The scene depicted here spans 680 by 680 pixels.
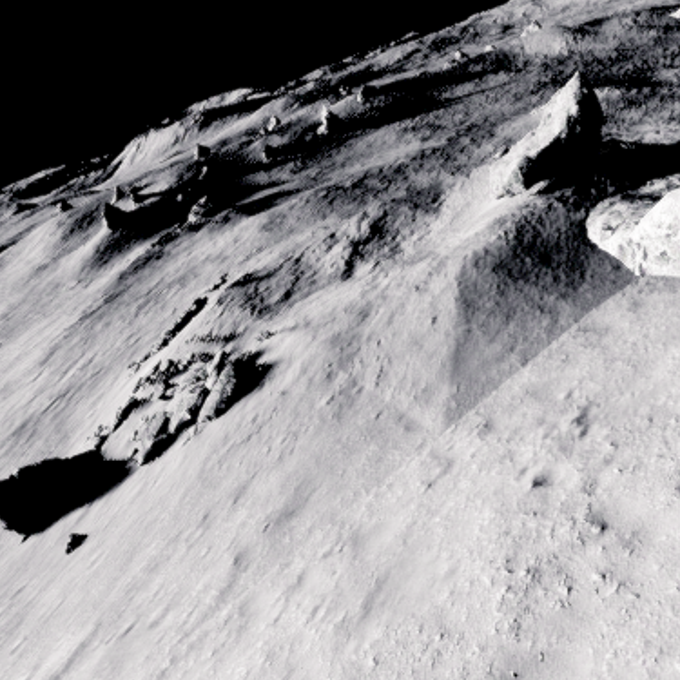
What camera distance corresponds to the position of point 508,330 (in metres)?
12.9

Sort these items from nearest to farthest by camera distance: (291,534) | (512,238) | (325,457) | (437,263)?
(291,534) → (325,457) → (512,238) → (437,263)

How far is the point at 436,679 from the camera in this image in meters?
6.10

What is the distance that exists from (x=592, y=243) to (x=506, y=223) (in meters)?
3.31

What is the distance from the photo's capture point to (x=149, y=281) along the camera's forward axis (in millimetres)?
54319

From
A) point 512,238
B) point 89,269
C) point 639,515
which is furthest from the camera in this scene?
point 89,269

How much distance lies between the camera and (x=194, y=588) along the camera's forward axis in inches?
442

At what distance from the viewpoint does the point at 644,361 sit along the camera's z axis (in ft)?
30.5

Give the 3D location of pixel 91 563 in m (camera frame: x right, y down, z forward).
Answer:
(-6.25, 5.60, 15.36)

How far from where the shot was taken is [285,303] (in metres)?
24.8

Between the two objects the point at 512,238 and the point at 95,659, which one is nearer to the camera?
the point at 95,659

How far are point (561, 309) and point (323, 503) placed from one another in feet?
21.8

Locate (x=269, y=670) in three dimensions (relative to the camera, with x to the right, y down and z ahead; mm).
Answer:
(-909, 4311, 7917)

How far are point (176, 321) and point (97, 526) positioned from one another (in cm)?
1463

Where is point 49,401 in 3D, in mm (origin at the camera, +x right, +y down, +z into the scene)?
(-17944, 3737, 37317)

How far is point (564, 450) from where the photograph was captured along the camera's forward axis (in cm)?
840

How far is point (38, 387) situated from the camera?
137 feet

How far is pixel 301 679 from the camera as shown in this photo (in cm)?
735

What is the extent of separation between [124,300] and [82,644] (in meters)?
43.8

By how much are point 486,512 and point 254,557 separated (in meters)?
4.83

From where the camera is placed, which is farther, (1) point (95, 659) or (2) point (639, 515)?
(1) point (95, 659)

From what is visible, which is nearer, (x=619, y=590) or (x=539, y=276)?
(x=619, y=590)

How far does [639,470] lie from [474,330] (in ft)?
21.4
